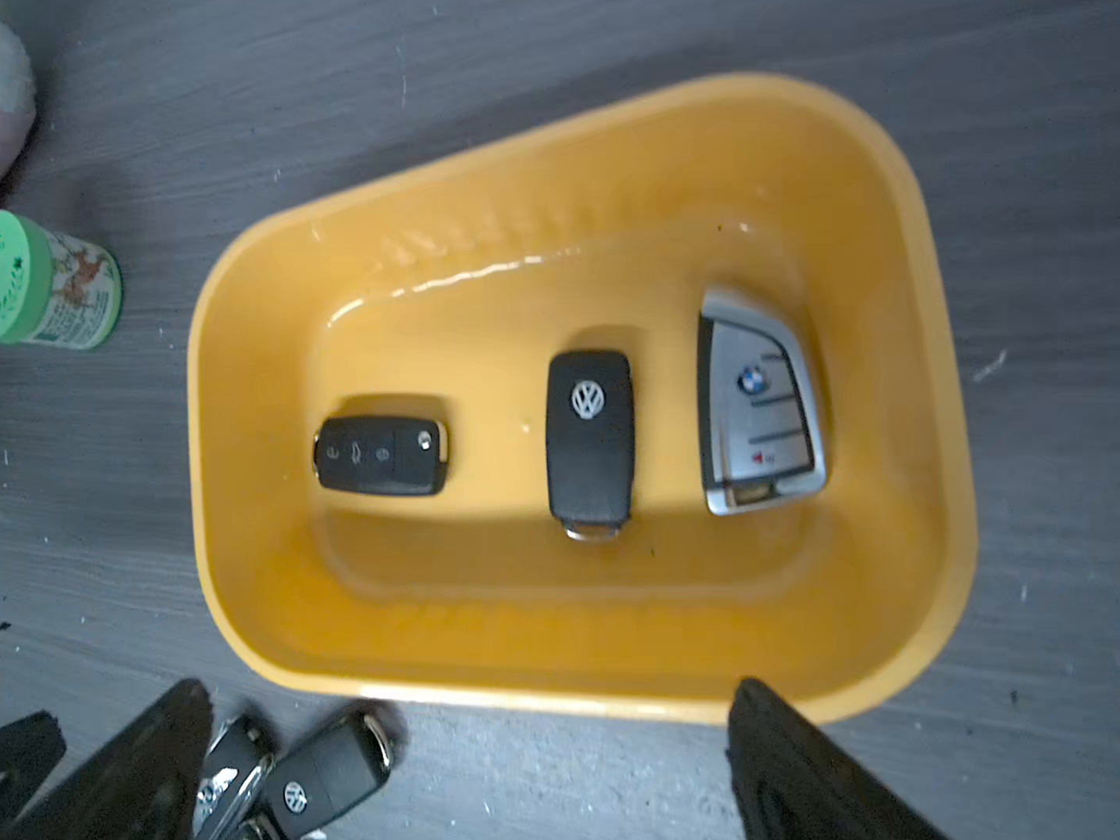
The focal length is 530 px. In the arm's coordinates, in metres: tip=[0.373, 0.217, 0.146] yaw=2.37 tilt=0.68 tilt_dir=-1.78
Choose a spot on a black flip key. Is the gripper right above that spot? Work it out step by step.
Black flip key: pixel (373, 452)
Going straight down, the gripper lands at: (611, 568)
Gap right in the image ≈ -0.100 m
Gap up in the image ≈ 0.042 m
Image right, in the arm's axes = (cos(yaw), sin(yaw)) = (cos(2.37), sin(2.37)) = (-0.717, 0.697)
Image up, in the arm's axes = (-sin(yaw), cos(yaw)) = (-0.697, -0.717)
Move = gap right × image right + gap up × image up = -0.100 × (-0.717, 0.697) + 0.042 × (-0.697, -0.717) = (0.042, -0.100) m
Target = tip + move = (0.373, 0.217) + (0.042, -0.100) = (0.415, 0.117) m
Length of the move = √(0.042² + (-0.100)²) = 0.108 m
Lined up (within 0.02 m)? 0.108 ≥ 0.02, so no
